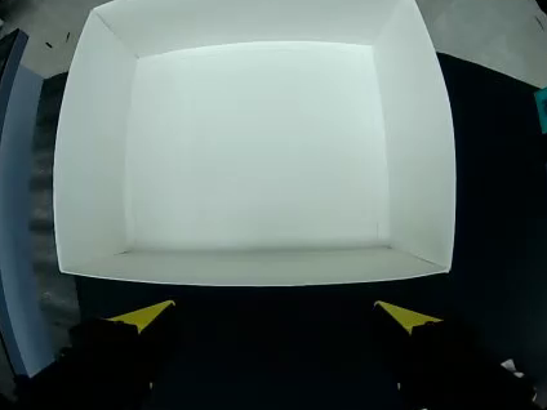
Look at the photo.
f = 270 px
### From the surface at [65, 173], how far is the surface at [230, 330]? A rough figure will do.
Close to 0.29 meters.

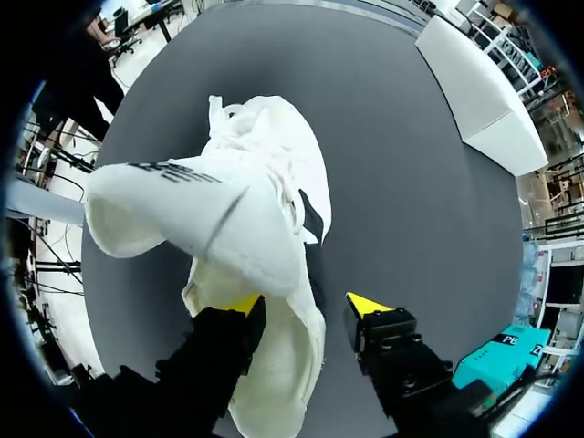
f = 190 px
### From the surface at [349, 71], how far is the surface at [461, 147]? A rough figure will do.
Close to 0.24 meters.

